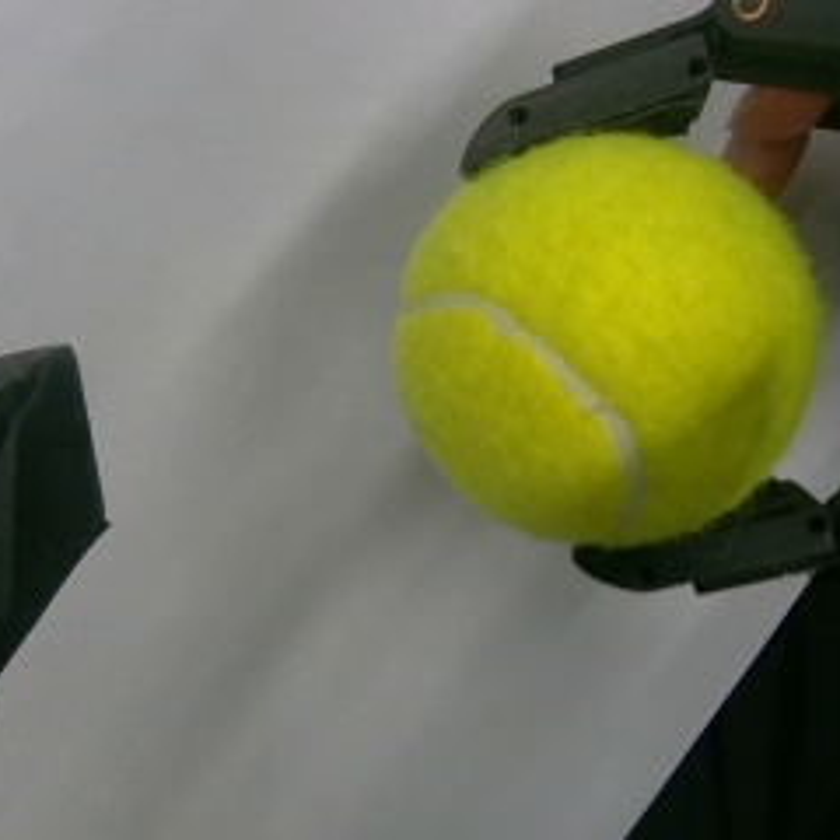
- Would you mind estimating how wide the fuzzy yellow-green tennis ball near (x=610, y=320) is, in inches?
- Approx. 2.4 inches
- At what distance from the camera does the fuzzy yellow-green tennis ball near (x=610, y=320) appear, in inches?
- Approx. 3.9 inches
